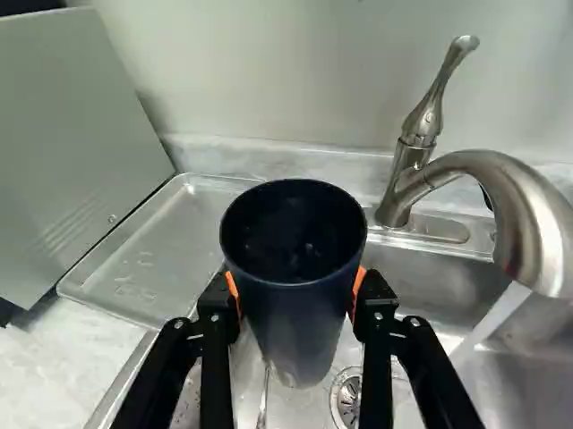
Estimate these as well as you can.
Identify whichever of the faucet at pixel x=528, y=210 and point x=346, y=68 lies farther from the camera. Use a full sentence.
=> Of the faucet at pixel x=528, y=210 and point x=346, y=68, the more remote from the camera is point x=346, y=68.
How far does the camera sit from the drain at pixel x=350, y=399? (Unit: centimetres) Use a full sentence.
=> The z-distance from the camera to the drain at pixel x=350, y=399 is 40.1 centimetres.
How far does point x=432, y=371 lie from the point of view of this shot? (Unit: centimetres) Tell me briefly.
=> Point x=432, y=371 sits 9.4 centimetres from the camera.
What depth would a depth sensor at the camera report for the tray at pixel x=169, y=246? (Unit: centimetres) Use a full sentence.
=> From the viewpoint of this photo, the tray at pixel x=169, y=246 is 39.5 centimetres away.
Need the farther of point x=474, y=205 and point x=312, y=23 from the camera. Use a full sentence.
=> Of the two, point x=474, y=205 and point x=312, y=23, the farther is point x=474, y=205.
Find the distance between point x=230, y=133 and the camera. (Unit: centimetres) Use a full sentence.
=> The estimated depth of point x=230, y=133 from the camera is 47.7 centimetres.
